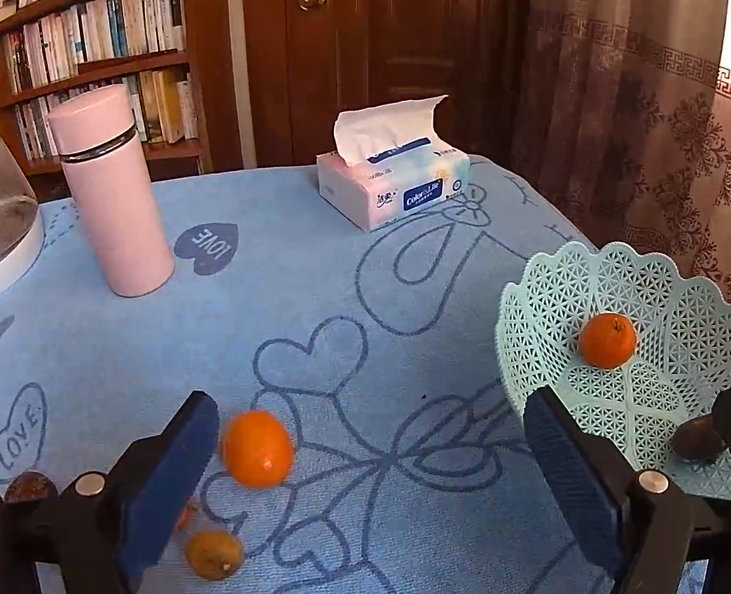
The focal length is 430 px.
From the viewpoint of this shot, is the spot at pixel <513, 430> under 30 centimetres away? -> yep
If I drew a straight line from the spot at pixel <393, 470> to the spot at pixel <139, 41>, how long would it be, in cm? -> 121.6 centimetres
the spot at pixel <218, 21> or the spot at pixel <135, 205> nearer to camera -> the spot at pixel <135, 205>
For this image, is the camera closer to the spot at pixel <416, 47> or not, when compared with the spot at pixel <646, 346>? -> nope
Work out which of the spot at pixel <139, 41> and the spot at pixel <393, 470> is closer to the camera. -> the spot at pixel <393, 470>
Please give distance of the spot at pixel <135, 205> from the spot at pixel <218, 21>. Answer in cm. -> 99.1 centimetres
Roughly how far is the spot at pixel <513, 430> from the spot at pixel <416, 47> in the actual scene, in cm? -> 114.6 centimetres
